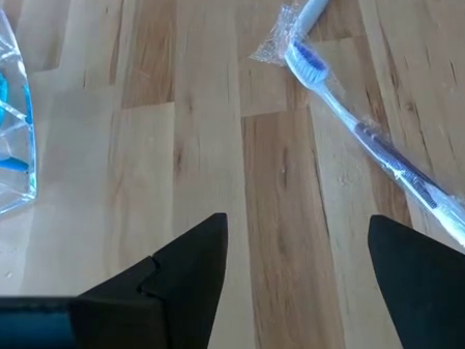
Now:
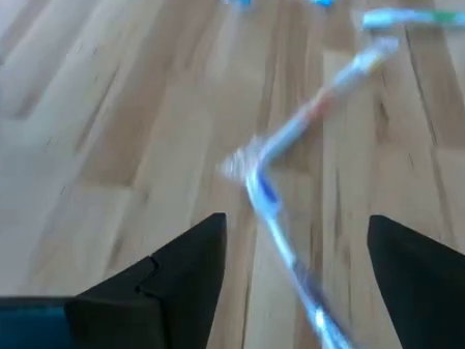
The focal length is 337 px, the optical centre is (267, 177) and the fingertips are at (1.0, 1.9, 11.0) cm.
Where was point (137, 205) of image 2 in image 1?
[184, 116]
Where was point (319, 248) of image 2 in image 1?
[379, 104]
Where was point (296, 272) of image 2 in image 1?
[360, 134]
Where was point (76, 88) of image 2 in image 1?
[90, 25]
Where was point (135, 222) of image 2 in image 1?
[187, 130]
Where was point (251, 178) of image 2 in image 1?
[289, 52]
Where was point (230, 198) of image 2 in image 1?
[273, 82]
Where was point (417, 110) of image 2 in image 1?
out of view
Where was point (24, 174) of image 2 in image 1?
[72, 116]
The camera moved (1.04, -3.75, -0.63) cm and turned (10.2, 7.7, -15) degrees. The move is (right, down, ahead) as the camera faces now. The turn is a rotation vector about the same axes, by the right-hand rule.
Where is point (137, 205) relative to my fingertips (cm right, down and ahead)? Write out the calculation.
Match in image 1: (184, 116)
Lens distortion: small
Corrected for the turn = (184, 116) rotated by (-10.2, -7.7, 15) degrees = (148, 149)
Shift in y = 149 - 205 = -56 px
Pixels from centre = 149 - 177 = -28 px
Depth = (focal length * move down - pixels from centre * move ahead) / shift = (337 * (-3.75) - (-28) * (-0.63)) / (-56) = (-1263.75 - 17.64) / (-56) = -1281.39 / (-56) = 22.9 cm
Right of the camera = (x - centre x) * depth / focal length = (137 - 267) * 22.9 / 337 = -8.8 cm
Down from the camera = (y - centre y) * depth / focal length = (205 - 177) * 22.9 / 337 = 1.9 cm
Offset = (right, down, depth) - fingertips = (-8.8, 1.9, 22.9) - (1.0, 1.9, 11.0) = (-9.8, 0.0, 11.9) cm
Would the fingertips close on that exact spot? no
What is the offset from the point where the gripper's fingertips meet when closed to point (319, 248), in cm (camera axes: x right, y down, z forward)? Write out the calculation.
Match in image 1: (379, 104)
Lens distortion: small
Corrected for the turn = (379, 104) rotated by (-10.2, -7.7, 15) degrees = (336, 190)
Shift in y = 190 - 248 = -58 px
Pixels from centre = 190 - 177 = 13 px
Depth = (focal length * move down - pixels from centre * move ahead) / shift = (337 * (-3.75) - 13 * (-0.63)) / (-58) = (-1263.75 - (-8.19)) / (-58) = -1255.56 / (-58) = 21.6 cm
Right of the camera = (x - centre x) * depth / focal length = (319 - 267) * 21.6 / 337 = 3.3 cm
Down from the camera = (y - centre y) * depth / focal length = (248 - 177) * 21.6 / 337 = 4.6 cm
Offset = (right, down, depth) - fingertips = (3.3, 4.6, 21.6) - (1.0, 1.9, 11.0) = (2.3, 2.7, 10.6) cm
Would the fingertips close on that exact spot? no
